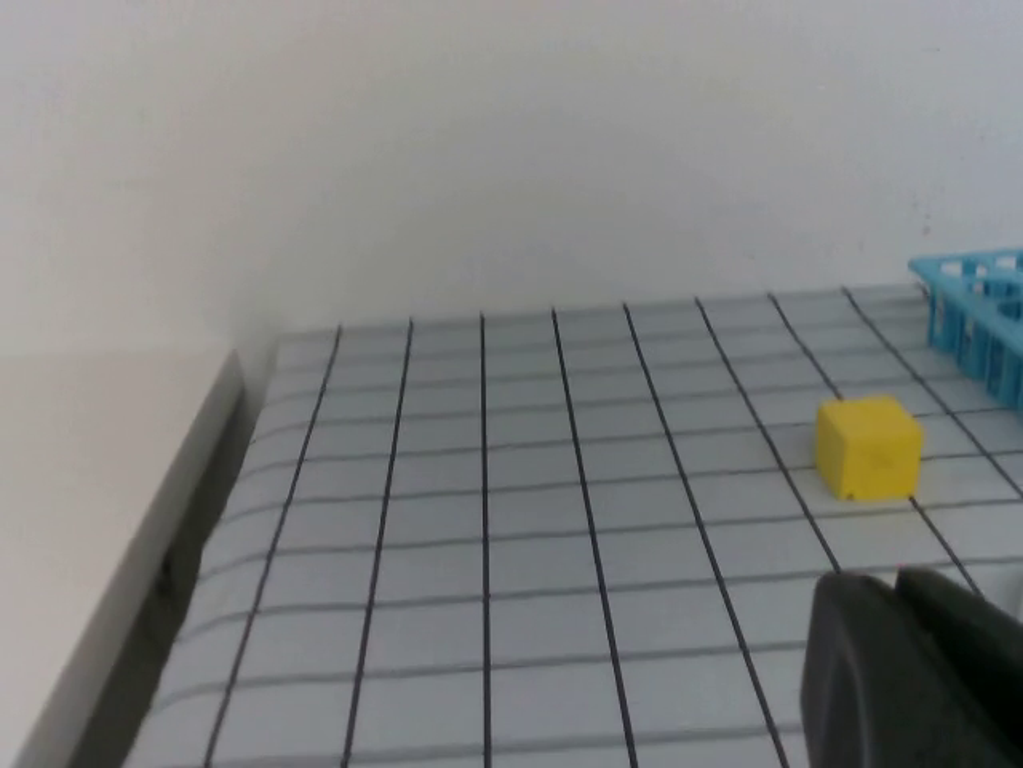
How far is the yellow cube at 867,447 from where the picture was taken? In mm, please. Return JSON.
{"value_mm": 460}
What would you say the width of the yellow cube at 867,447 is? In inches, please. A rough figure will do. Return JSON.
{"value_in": 2}
